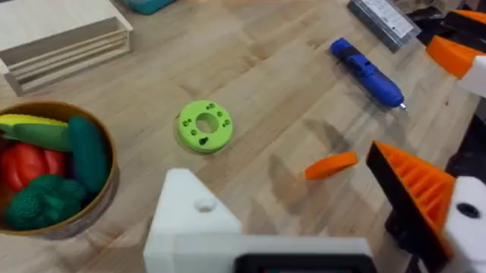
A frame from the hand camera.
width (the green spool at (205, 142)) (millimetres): 86
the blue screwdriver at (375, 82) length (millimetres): 237
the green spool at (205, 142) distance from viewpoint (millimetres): 424
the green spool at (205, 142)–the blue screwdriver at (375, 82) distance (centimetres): 41.7
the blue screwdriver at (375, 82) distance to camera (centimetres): 60.8
